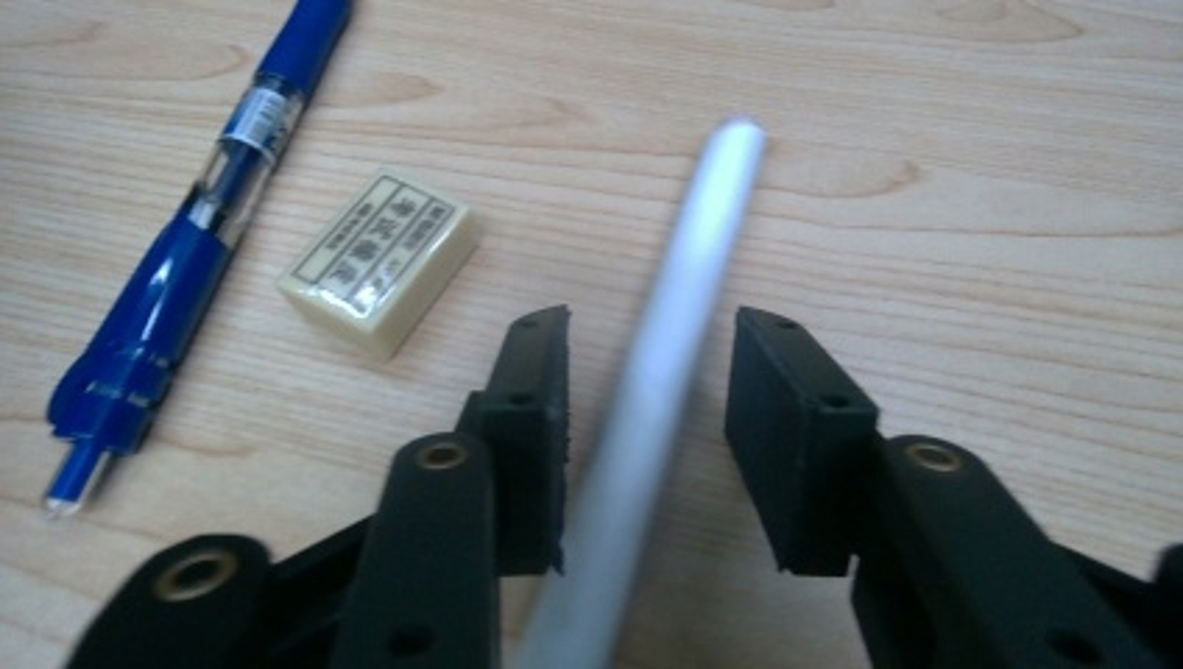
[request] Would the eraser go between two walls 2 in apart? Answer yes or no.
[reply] Yes
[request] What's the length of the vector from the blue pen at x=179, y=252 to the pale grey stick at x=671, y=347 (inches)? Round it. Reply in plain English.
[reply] distance from the blue pen to the pale grey stick is roughly 4 in
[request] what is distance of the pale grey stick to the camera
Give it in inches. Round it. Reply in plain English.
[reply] As far as I can tell, the pale grey stick is 4 in from the camera.
